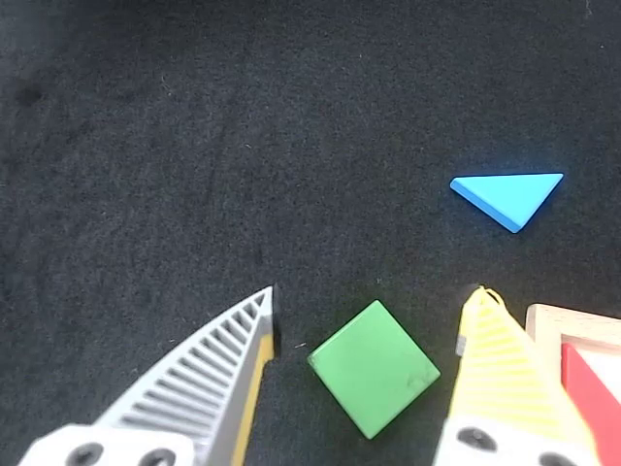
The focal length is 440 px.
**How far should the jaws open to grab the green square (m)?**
about 0.036 metres

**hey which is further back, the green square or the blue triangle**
the blue triangle

